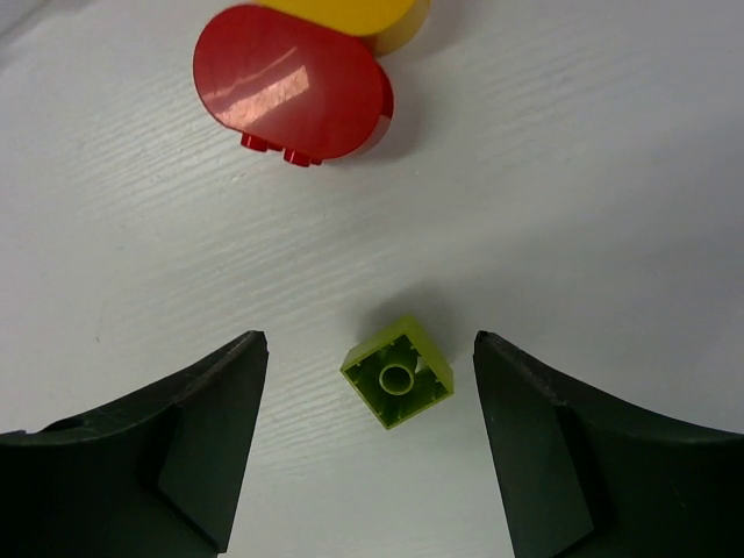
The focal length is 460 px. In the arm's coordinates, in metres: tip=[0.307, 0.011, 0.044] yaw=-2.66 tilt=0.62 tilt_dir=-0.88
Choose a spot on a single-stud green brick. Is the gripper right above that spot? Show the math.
Single-stud green brick: pixel (396, 371)
Going straight down, the gripper lands at: (384, 301)
Gap right in the picture ≈ 0.007 m
Gap up in the picture ≈ -0.026 m
Picture right, in the arm's axes = (cos(yaw), sin(yaw)) = (cos(-2.66), sin(-2.66)) = (-0.886, -0.463)
Picture up, in the arm's axes = (-sin(yaw), cos(yaw)) = (0.463, -0.886)
Move = gap right × picture right + gap up × picture up = 0.007 × (-0.886, -0.463) + (-0.026) × (0.463, -0.886) = (-0.018, 0.020) m
Goal = tip + move = (0.307, 0.011) + (-0.018, 0.020) = (0.289, 0.031) m
Distance to move = √((-0.018)² + 0.020²) = 0.027 m
Lined up (within 0.02 m)? 0.027 ≥ 0.02, so no
